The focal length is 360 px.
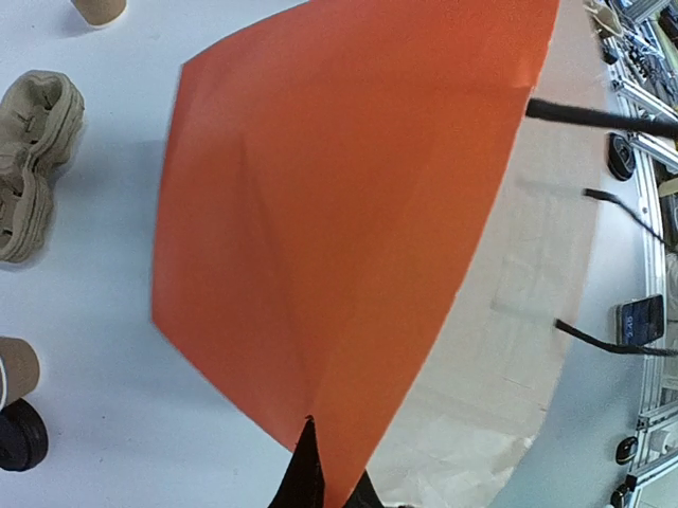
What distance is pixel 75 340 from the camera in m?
0.328

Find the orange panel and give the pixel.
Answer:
(339, 212)

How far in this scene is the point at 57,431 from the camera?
11.99 inches

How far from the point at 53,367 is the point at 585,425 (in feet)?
2.403

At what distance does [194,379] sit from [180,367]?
0.75 inches

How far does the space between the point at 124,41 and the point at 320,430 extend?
53.0cm

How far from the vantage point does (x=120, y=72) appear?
380 mm

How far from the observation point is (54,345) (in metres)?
0.321

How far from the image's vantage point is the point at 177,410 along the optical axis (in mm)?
337

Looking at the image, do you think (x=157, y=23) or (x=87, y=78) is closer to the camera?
(x=87, y=78)

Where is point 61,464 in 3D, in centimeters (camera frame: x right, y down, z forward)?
(-32.3, 26.2, 29.8)

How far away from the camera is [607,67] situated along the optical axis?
53.4cm

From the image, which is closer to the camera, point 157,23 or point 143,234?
point 143,234

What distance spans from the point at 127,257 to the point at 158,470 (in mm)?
243

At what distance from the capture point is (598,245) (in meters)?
0.454

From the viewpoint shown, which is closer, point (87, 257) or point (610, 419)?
point (87, 257)

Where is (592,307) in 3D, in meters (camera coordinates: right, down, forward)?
(0.398, 0.090, 0.438)

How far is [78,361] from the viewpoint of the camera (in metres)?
0.325
